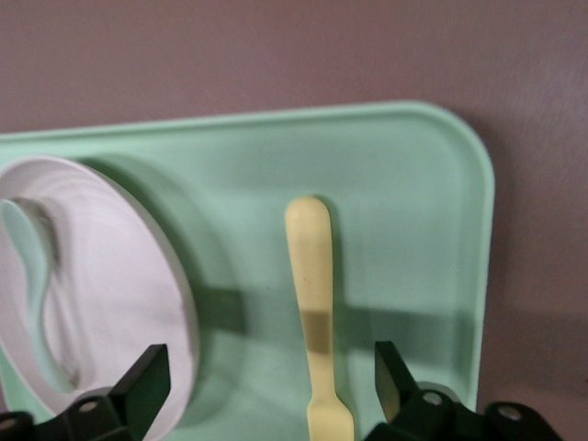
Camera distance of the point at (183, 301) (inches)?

7.5 in.

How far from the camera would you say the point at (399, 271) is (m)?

0.161 m.

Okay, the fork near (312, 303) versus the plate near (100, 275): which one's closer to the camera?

The fork.

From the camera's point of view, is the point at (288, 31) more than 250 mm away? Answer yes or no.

No.

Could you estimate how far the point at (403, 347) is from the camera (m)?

0.167 m.

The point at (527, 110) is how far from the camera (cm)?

13.0 cm.

